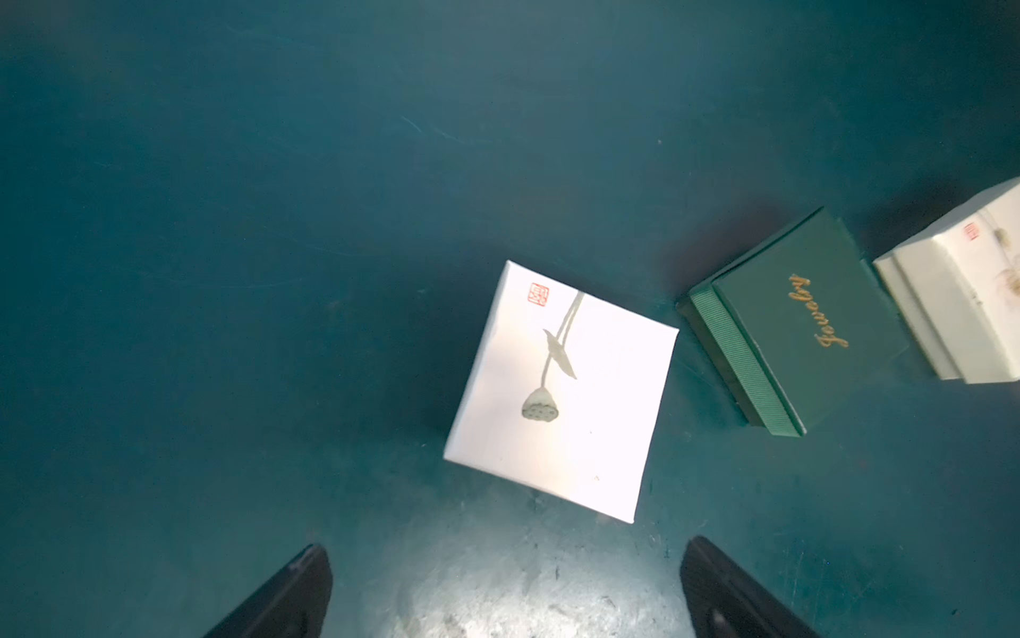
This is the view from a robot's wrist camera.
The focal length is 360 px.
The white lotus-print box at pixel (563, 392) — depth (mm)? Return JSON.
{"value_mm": 160}
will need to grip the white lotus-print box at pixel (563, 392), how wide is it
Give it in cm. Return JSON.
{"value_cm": 8.7}
